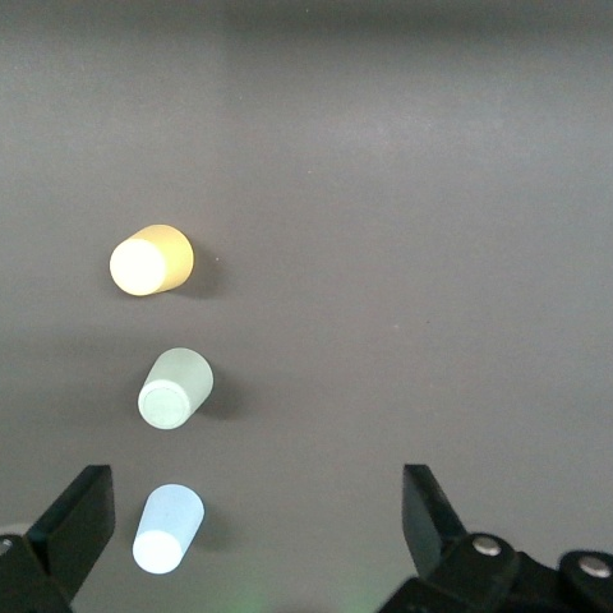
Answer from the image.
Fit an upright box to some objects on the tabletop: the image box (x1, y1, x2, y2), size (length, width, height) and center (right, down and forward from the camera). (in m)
- yellow cylinder: [110, 225, 194, 296]; [0.065, 0.064, 0.088]; [-0.159, -0.053, 0.516] m
- light blue cylinder: [133, 484, 204, 575]; [0.063, 0.057, 0.093]; [-0.161, 0.262, 0.584] m

